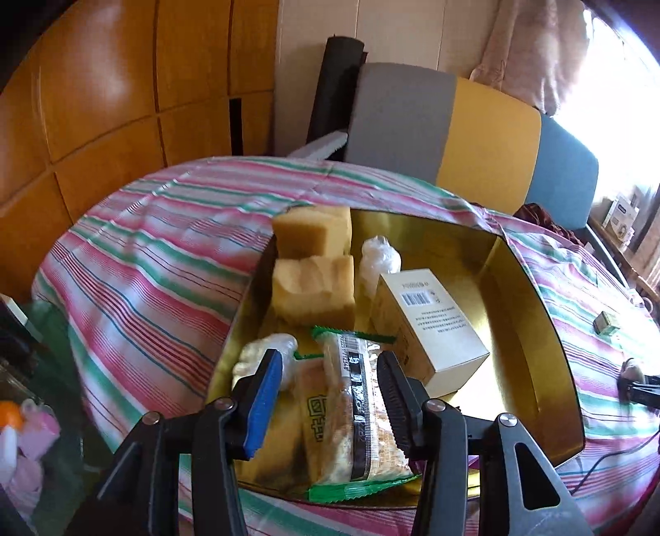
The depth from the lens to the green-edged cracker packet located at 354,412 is 12.1 centimetres.
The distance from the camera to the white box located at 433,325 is 16.3 centimetres.
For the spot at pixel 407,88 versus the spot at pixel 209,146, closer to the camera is the spot at pixel 407,88.
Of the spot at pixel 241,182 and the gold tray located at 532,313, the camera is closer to the gold tray located at 532,313.
